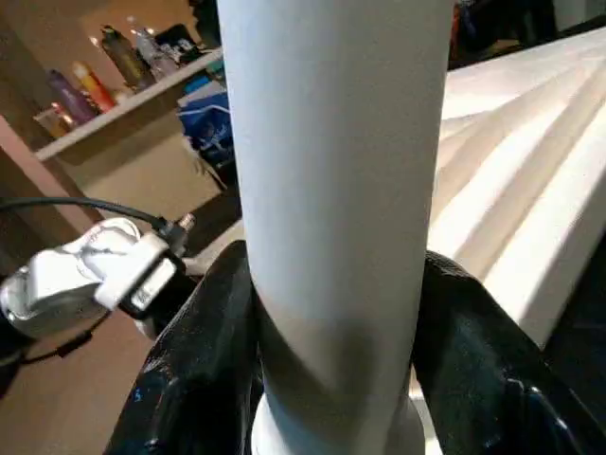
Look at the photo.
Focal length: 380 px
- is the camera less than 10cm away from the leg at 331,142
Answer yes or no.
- yes
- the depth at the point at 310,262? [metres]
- It's 0.060m away.
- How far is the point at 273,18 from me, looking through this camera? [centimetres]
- About 4.7cm from the camera.
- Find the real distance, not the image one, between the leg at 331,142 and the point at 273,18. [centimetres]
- roughly 1.7cm
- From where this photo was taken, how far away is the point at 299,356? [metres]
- I'd estimate 0.069m.
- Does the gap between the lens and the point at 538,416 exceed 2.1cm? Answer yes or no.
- yes
